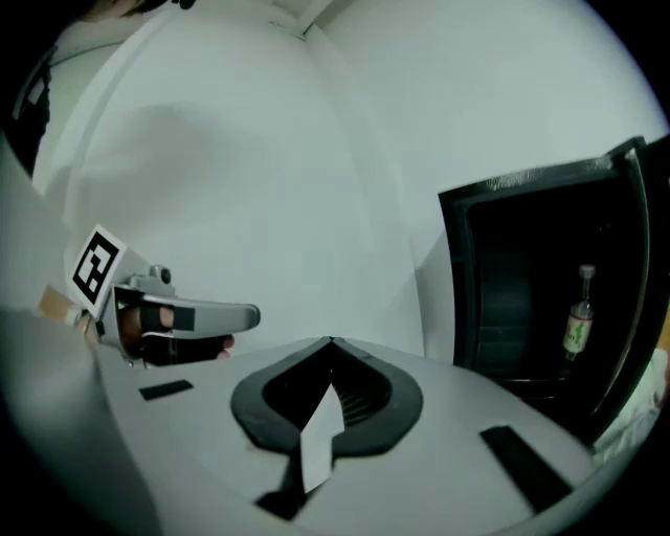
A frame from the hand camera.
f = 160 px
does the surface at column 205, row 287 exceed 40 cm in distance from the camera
No.
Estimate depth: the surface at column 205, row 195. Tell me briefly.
Maybe 28.0 cm.
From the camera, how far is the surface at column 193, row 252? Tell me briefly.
26.2 cm.
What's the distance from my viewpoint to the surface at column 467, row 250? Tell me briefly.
It's roughly 20.2 cm from the lens.
